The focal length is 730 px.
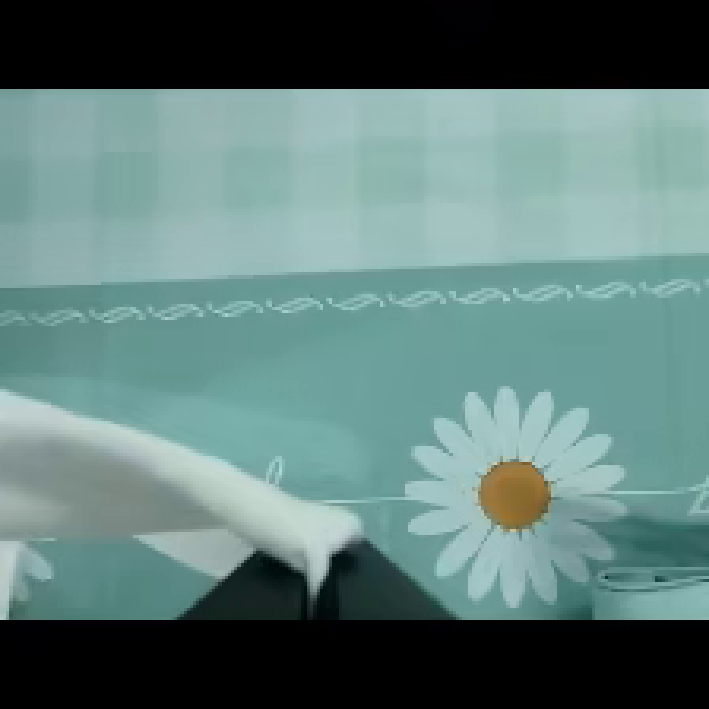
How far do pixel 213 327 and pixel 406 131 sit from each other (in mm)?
170

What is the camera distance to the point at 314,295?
1.446ft

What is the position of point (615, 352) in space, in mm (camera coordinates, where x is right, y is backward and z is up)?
(181, -428, 24)

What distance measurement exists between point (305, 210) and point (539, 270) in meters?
0.146

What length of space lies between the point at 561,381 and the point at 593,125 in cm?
15.5

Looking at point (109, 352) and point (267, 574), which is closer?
point (267, 574)

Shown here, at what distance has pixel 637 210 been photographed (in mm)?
433

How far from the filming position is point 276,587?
0.472ft

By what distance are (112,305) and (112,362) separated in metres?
0.036

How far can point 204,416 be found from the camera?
439mm

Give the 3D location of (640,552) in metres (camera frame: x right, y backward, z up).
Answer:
(0.193, -0.421, -0.092)

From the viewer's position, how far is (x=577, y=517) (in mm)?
424

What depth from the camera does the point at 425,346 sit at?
43.4cm

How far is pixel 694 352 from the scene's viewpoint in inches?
16.79

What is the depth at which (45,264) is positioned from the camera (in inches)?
17.80

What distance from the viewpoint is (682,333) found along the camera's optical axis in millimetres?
428

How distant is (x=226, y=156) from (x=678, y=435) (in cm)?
31.9

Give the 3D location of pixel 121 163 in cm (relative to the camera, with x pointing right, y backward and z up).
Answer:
(-11.7, -45.6, 14.5)

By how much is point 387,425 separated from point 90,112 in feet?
0.895

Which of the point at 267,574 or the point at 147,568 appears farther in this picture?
the point at 147,568

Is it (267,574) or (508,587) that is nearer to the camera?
(267,574)
